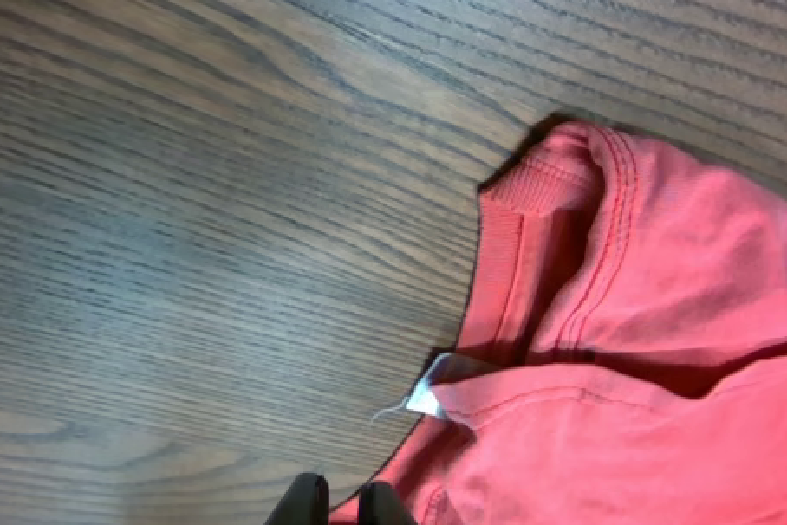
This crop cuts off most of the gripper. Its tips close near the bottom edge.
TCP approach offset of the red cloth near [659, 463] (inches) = 4.9
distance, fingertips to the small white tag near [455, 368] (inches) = 4.9
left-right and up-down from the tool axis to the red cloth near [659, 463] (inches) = 5.6 to the right, 4.1 down
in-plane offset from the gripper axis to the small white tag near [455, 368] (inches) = 1.6 to the right, 1.7 down
